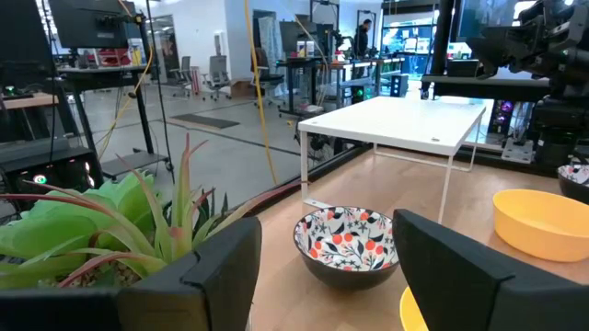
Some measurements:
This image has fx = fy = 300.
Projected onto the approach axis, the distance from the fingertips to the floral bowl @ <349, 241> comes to 21.5 cm.
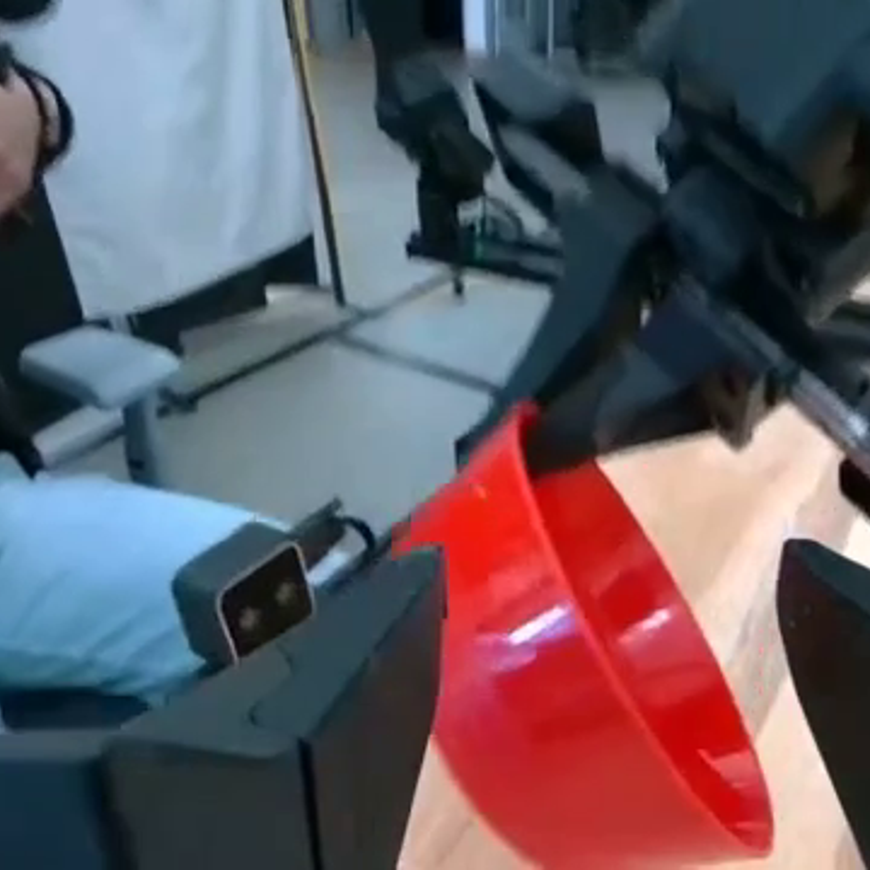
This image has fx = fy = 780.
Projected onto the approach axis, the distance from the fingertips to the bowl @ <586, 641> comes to 2.6 cm.
